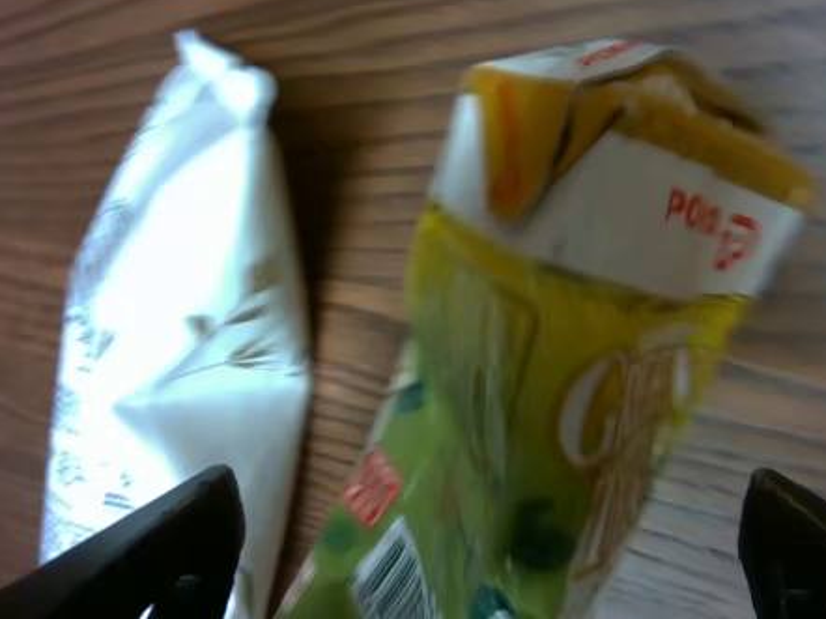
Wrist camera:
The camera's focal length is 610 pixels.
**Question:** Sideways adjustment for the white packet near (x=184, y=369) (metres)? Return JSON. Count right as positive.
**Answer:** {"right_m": -0.067}

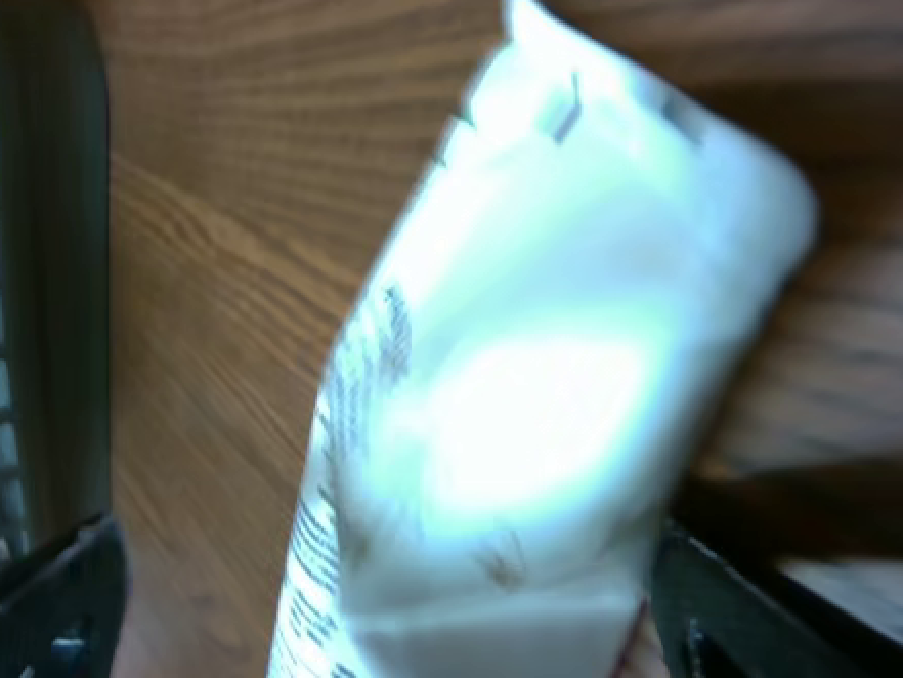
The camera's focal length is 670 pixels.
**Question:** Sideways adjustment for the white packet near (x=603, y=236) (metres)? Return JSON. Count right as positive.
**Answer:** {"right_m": 0.028}

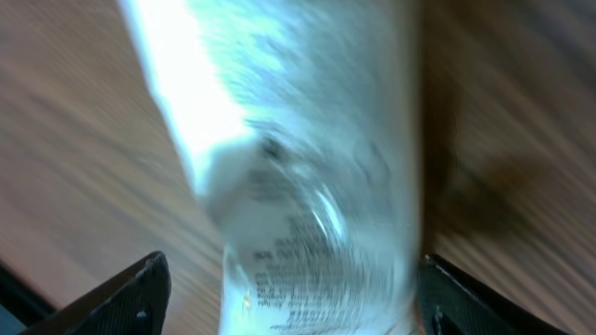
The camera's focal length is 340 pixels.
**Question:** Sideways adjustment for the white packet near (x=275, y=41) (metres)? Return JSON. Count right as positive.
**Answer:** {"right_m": -0.004}

